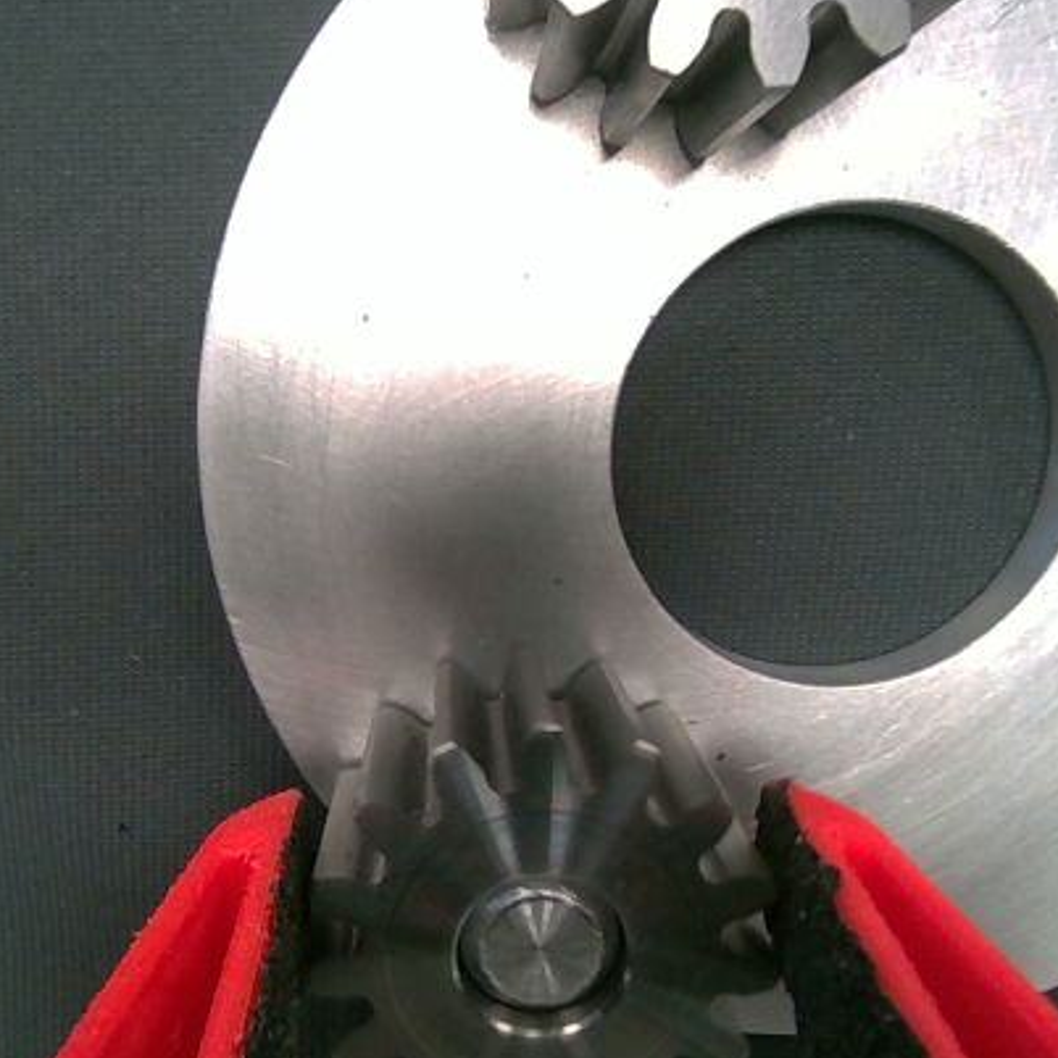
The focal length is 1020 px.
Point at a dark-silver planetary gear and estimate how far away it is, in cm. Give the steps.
Pixel: (538, 880)
Opposite edges: (314, 906), (761, 906)
Apparent size = 761 - 314 = 447 px
Real size ~ 3.8 cm
Distance from the camera = focal length * real size / apparent size = 1020 * 3.8 / 447 = 8.7 cm
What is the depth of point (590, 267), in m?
0.102
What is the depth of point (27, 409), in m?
0.110
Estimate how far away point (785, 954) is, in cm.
8.8
